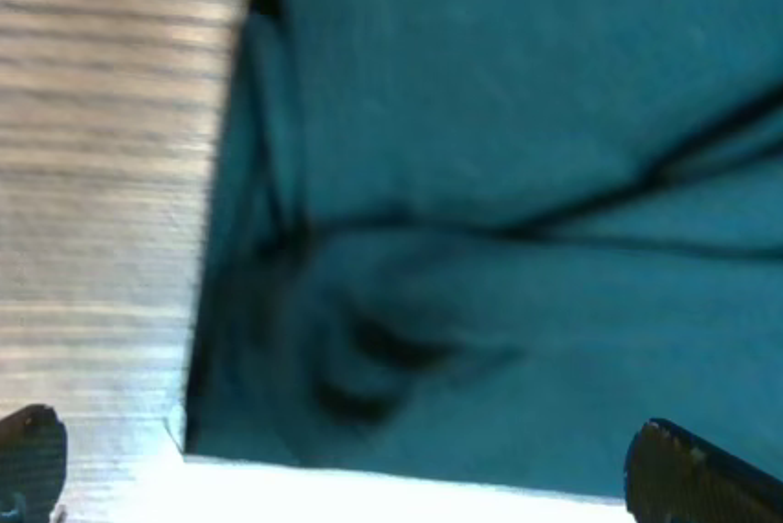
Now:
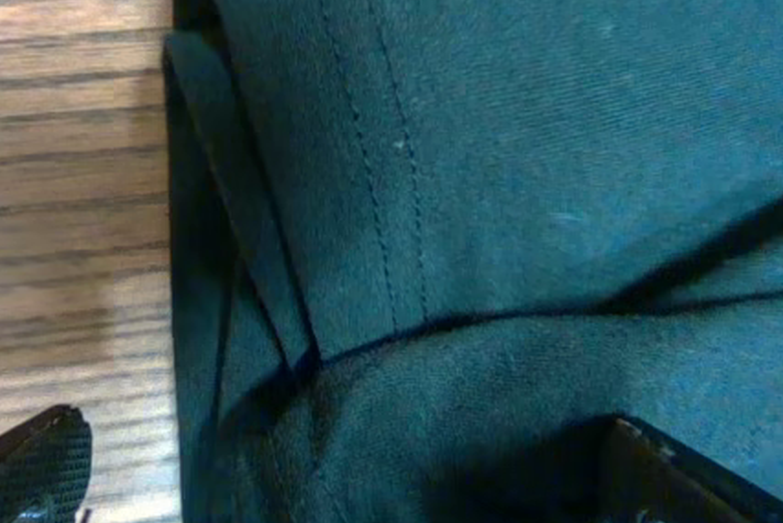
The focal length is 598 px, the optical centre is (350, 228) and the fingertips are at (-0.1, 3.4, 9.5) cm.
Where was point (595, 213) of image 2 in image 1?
[489, 172]
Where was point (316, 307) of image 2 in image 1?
[306, 197]
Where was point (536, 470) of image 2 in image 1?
[424, 326]
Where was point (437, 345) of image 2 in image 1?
[378, 237]
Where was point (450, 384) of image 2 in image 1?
[381, 262]
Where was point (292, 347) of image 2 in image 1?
[288, 220]
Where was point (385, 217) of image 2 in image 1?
[357, 147]
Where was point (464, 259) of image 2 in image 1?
[403, 183]
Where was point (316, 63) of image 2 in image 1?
[338, 52]
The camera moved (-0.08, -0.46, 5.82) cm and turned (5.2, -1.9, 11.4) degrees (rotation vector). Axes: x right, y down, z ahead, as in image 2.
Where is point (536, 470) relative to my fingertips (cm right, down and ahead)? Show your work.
Same point in image 1: (424, 326)
Lens distortion: small
Without the rotation = (424, 326) rotated by (-5.2, 1.9, -11.4) degrees = (469, 364)
Parallax in y = 364 - 470 = -106 px
Pixels from centre = 364 - 228 = 136 px
Depth = (focal length × move down - pixels from centre × move ahead) / parallax = (598 × (-0.46) - 136 × 5.82) / (-106) = (-275.08 - 791.52) / (-106) = -1066.6 / (-106) = 10.1 cm
Right of the camera = (x - centre x) × depth / focal length = (536 - 350) × 10.1 / 598 = 3.1 cm
Down from the camera = (y - centre y) × depth / focal length = (470 - 228) × 10.1 / 598 = 4.1 cm
From the fingertips = (right, down, depth) - fingertips = (3.1, 4.1, 10.1) - (-0.1, 3.4, 9.5) = (3.2, 0.7, 0.6) cm
If I closed now, would that point be between the fingertips? maybe
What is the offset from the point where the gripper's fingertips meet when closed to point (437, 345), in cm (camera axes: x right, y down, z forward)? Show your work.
Same point in image 1: (378, 237)
Lens distortion: small
Without the rotation = (378, 237) rotated by (-5.2, 1.9, -11.4) degrees = (405, 283)
Parallax in y = 283 - 345 = -62 px
Pixels from centre = 283 - 228 = 55 px
Depth = (focal length × move down - pixels from centre × move ahead) / parallax = (598 × (-0.46) - 55 × 5.82) / (-62) = (-275.08 - 320.1) / (-62) = -595.18 / (-62) = 9.6 cm
Right of the camera = (x - centre x) × depth / focal length = (437 - 350) × 9.6 / 598 = 1.4 cm
Down from the camera = (y - centre y) × depth / focal length = (345 - 228) × 9.6 / 598 = 1.9 cm
From the fingertips = (right, down, depth) - fingertips = (1.4, 1.9, 9.6) - (-0.1, 3.4, 9.5) = (1.5, -1.5, 0.1) cm
If I closed now, would that point be between the fingertips? maybe
